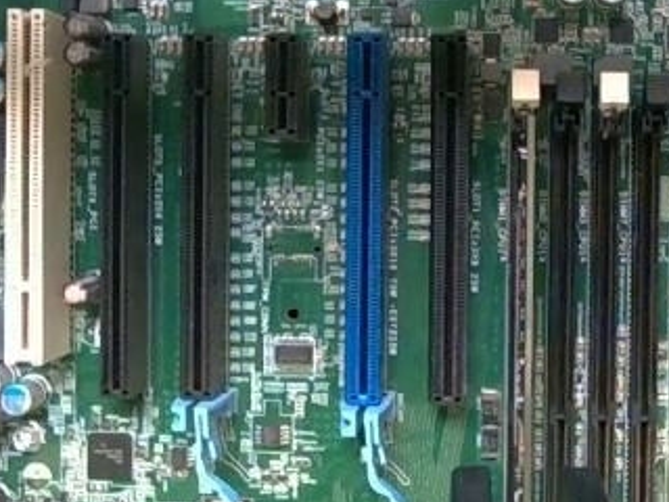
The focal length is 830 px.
Point [193, 268] lies at roughly 21.1 centimeters from the camera.
Point [157, 371] lies at roughly 22.3 centimeters from the camera.
Point [153, 139] lies at roughly 21.8 centimeters from the camera.
Point [621, 63] lies at roughly 19.3 centimeters from the camera.
